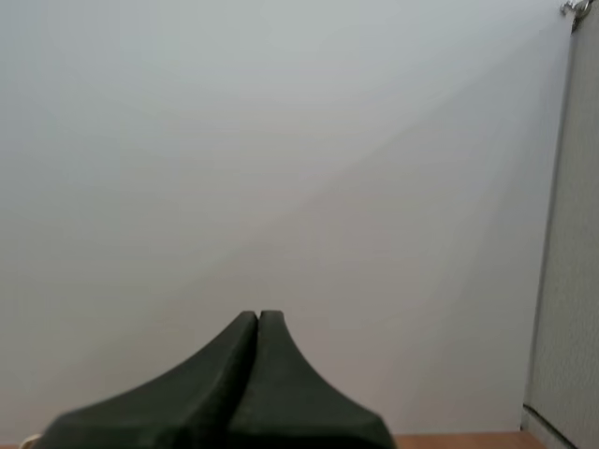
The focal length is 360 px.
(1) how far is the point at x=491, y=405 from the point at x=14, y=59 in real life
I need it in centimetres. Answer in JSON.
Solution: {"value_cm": 82}
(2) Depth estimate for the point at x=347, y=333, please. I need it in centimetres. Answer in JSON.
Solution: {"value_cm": 53}
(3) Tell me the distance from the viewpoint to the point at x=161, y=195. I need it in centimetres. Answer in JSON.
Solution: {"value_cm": 47}
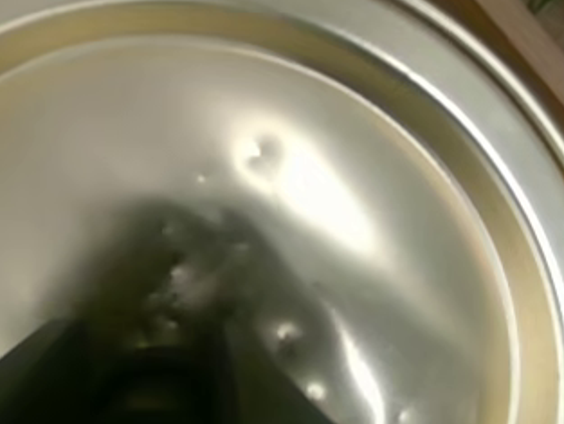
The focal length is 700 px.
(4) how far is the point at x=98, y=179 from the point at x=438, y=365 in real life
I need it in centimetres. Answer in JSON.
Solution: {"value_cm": 7}
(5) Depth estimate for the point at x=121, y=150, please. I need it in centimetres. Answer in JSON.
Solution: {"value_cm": 12}
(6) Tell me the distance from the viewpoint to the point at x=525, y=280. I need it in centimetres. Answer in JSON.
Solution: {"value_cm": 13}
